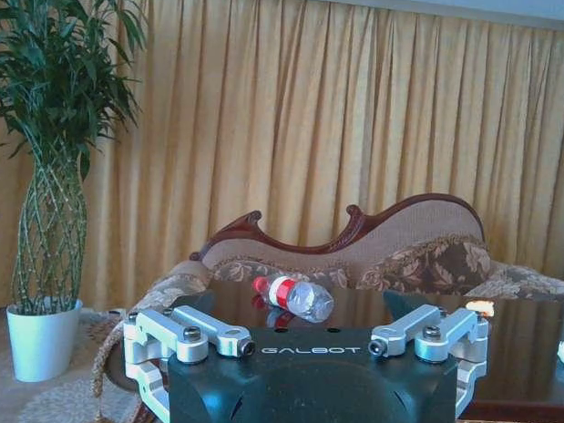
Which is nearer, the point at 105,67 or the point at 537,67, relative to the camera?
the point at 105,67

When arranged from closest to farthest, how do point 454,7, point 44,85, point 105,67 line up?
1. point 44,85
2. point 105,67
3. point 454,7

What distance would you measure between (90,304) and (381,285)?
6.471ft

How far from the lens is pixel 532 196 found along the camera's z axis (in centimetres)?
273.7

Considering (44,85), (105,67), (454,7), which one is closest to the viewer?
(44,85)

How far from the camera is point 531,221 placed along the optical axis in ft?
9.008

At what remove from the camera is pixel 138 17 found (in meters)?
2.374

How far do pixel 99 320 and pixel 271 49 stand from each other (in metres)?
2.214

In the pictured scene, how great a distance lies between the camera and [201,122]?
2.465 m

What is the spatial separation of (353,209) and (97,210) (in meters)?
1.696

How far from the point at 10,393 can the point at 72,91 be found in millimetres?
1435

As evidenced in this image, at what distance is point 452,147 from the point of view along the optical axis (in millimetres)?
2651

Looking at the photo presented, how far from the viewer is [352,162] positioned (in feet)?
8.326

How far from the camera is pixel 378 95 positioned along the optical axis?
2581 millimetres

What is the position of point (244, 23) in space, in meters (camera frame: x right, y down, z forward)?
(-0.256, -1.286, 2.449)

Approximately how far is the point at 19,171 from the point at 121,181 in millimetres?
662

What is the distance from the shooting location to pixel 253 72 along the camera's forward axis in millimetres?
2482

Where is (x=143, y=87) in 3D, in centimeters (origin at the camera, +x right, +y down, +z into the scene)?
(-93.2, -83.8, 240.9)

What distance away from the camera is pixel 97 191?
94.95 inches

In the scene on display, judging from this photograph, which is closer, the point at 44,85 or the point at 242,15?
the point at 44,85

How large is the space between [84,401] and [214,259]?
868 millimetres

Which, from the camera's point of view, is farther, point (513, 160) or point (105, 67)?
point (513, 160)

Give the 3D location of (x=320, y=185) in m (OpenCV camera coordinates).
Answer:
(0.271, -0.185, 2.562)
